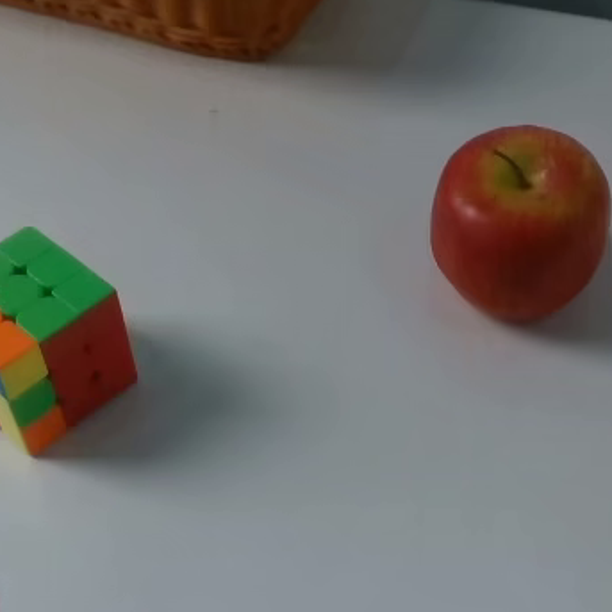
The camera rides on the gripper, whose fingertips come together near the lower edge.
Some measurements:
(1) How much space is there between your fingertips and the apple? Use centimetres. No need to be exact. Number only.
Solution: 34
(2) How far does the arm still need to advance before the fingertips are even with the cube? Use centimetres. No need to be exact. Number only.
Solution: 28
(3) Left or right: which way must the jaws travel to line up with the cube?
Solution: left
